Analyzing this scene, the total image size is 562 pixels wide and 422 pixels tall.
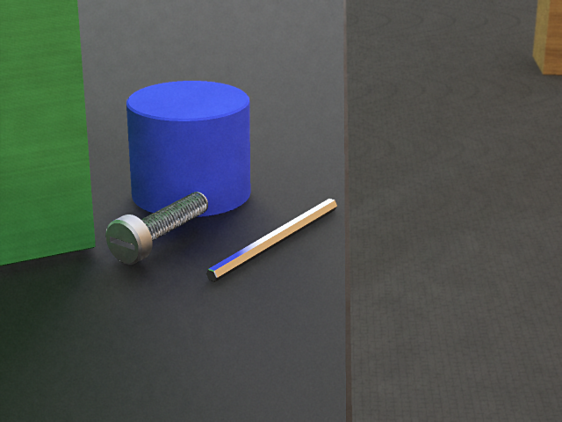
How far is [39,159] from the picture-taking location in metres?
0.429

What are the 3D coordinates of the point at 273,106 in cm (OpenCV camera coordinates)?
(-0.4, -5.8, 62.3)

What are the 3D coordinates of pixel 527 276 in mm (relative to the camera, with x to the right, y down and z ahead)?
(490, 130, 2227)

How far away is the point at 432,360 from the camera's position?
6.357 ft

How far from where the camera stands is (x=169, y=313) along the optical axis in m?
0.409

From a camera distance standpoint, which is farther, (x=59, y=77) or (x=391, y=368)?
(x=391, y=368)

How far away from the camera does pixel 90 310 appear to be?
41.1cm

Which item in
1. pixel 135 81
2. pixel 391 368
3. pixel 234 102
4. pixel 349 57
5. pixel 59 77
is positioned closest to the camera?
pixel 59 77

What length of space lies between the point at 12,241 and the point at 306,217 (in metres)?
0.122

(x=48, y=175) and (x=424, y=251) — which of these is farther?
(x=424, y=251)

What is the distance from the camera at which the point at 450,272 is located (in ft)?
7.363

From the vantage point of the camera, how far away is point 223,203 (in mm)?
488

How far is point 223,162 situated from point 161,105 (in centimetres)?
3.6

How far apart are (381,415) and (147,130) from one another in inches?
54.28

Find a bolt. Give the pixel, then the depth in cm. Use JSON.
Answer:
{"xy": [140, 234], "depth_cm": 43.6}

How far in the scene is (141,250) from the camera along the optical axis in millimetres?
437

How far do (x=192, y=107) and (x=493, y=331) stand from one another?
1626mm

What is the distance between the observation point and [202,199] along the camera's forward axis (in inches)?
18.65
